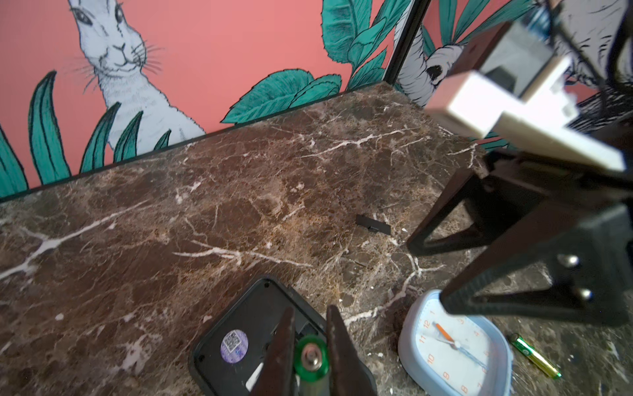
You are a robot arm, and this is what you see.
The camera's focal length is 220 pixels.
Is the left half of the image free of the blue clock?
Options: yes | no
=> yes
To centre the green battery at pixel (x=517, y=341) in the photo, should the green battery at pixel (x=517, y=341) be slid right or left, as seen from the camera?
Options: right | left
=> left
